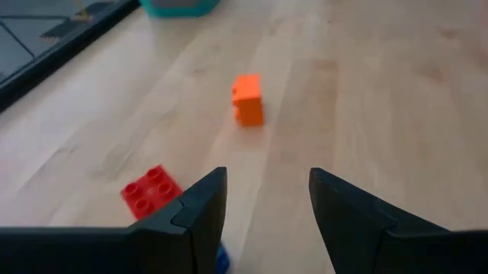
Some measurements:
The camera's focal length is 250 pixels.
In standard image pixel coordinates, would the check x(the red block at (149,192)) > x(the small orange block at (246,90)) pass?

no

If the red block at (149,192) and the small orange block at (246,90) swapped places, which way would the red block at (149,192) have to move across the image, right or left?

right

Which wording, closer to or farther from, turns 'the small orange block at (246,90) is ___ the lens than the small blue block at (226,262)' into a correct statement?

farther from

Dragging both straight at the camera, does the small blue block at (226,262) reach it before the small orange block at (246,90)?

yes

